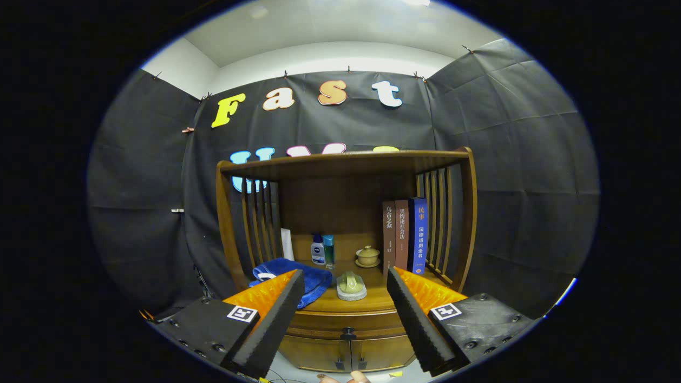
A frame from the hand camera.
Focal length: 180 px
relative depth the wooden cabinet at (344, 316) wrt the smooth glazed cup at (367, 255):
-10.0 inches
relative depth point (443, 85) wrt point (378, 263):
15.4 inches
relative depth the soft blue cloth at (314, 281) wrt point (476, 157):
-14.4 inches
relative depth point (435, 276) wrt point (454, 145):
-19.4 inches
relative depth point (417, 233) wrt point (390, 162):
3.4 inches
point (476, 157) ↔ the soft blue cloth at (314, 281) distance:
40.2 inches
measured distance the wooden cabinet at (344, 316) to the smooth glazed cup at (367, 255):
10.8 inches
